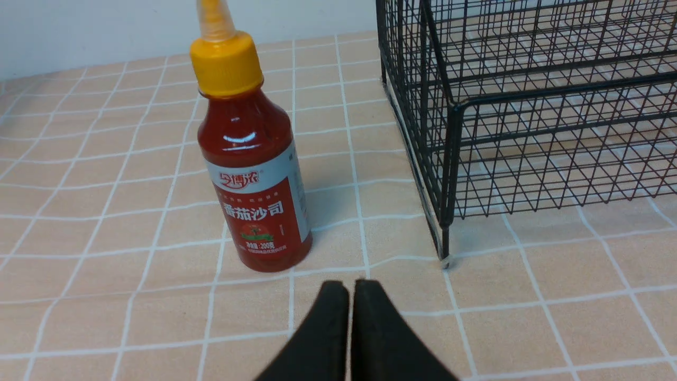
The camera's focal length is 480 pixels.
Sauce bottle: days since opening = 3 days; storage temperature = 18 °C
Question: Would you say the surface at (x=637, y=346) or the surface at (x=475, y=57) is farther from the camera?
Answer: the surface at (x=475, y=57)

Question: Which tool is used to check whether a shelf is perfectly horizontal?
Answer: A spirit level

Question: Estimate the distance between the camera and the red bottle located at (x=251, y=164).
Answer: about 248 mm

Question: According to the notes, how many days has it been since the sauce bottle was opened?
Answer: 3 days

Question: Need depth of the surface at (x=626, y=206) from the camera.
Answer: about 323 mm

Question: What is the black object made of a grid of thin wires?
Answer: It is a wire mesh basket or rack.

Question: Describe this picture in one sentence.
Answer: A red sauce bottle with a yellow cap stands on a tiled surface beside a black wire mesh basket or rack, with dark gripper fingers at the bottom edge.

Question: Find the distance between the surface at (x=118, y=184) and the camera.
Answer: about 390 mm

